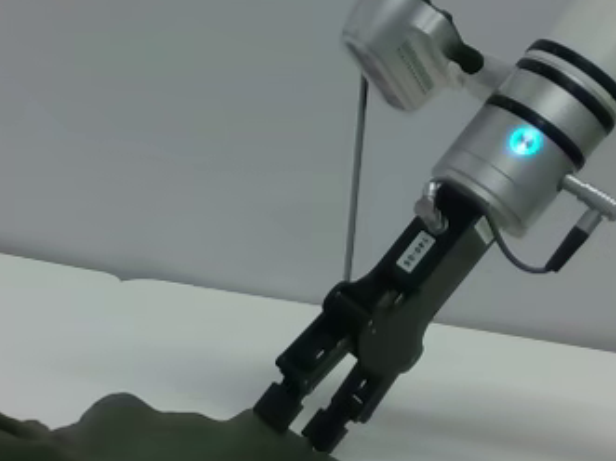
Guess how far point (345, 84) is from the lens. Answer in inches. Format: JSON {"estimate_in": 34.0}
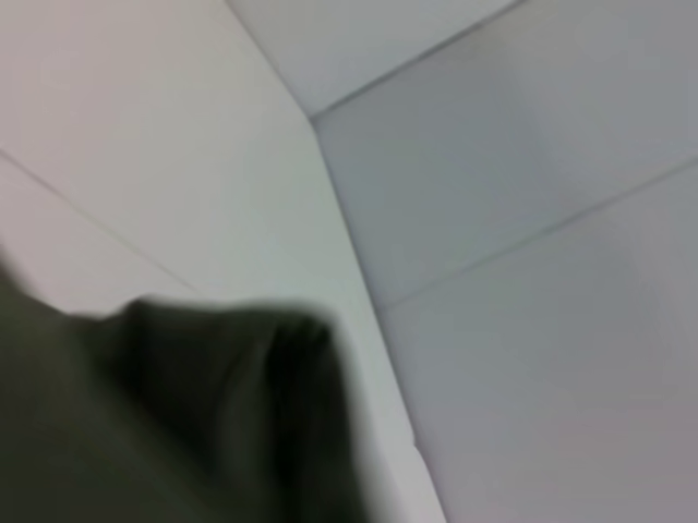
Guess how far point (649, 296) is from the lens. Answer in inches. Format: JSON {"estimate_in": 29.3}
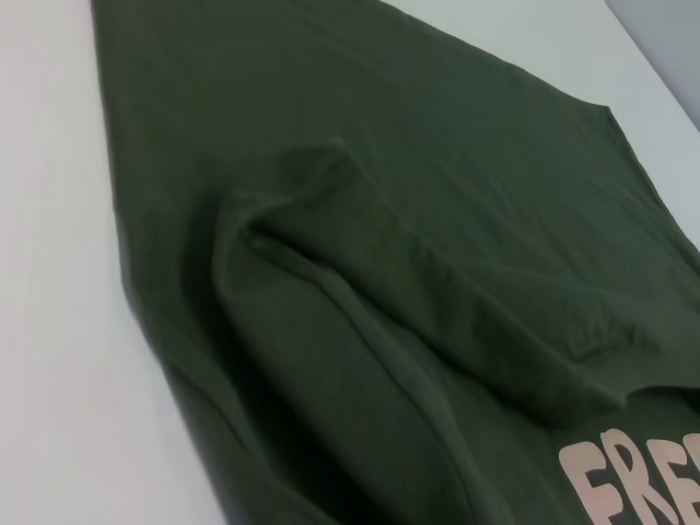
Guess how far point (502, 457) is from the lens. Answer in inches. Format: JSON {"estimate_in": 10.8}
